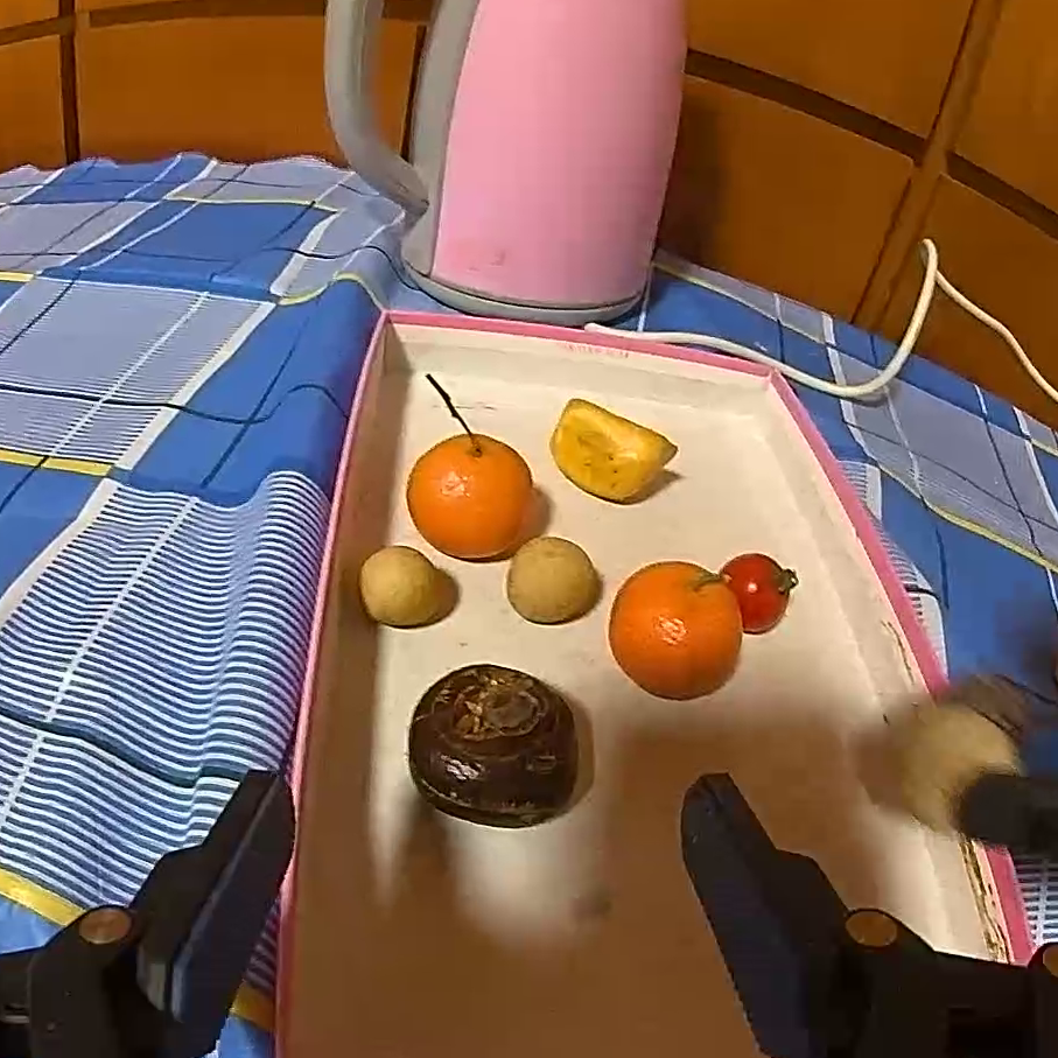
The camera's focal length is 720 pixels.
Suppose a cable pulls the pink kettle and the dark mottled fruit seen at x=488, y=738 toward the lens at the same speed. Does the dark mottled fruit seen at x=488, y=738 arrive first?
yes

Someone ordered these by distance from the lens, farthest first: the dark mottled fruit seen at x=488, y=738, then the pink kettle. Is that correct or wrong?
wrong

